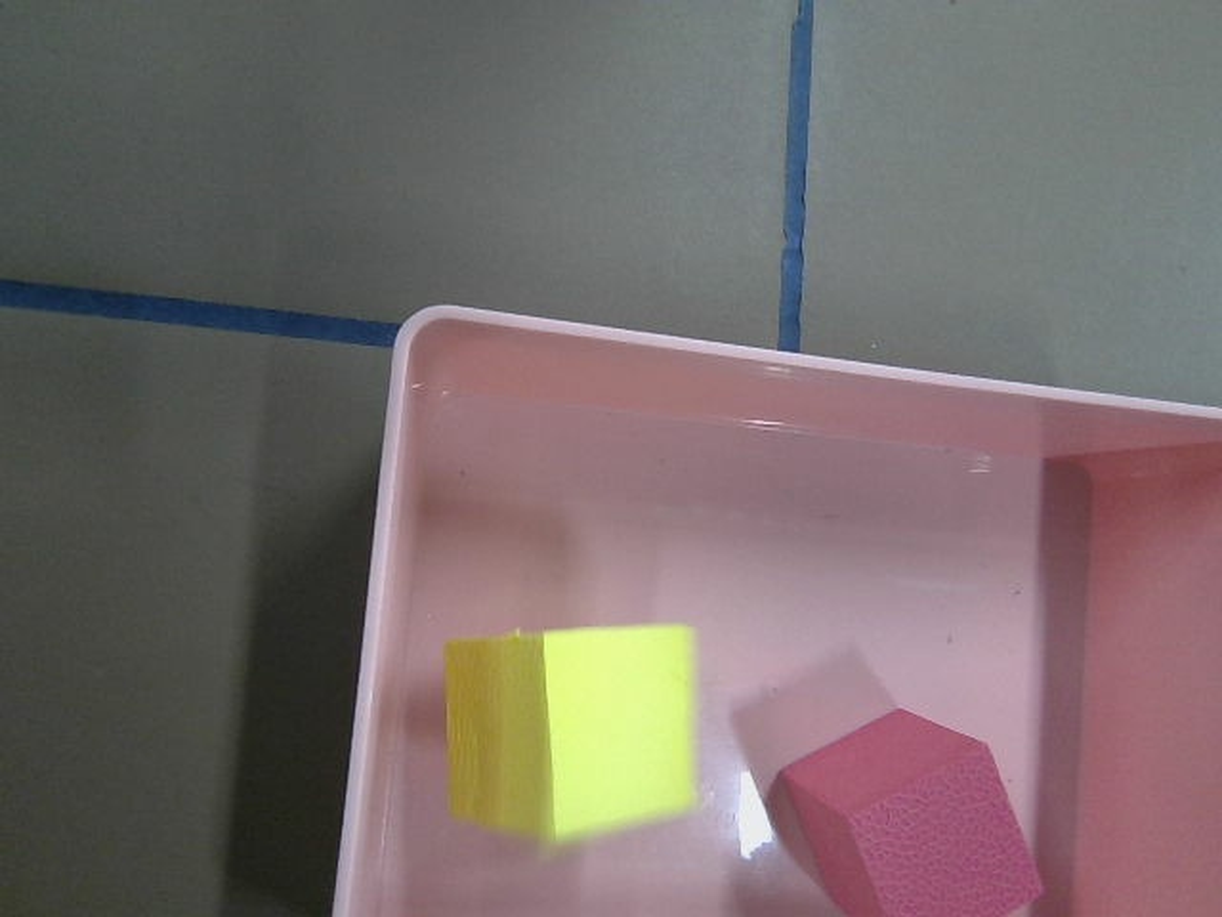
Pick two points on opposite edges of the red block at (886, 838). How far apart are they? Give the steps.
Physical size: about 8.1 cm
Edge pixels: (819, 866), (1003, 791)
Size in pixels = sqrt((1003 - 819)^2 + (866 - 791)^2) = 199 px
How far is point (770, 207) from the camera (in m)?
0.394
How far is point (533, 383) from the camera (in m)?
0.340
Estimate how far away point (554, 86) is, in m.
0.376
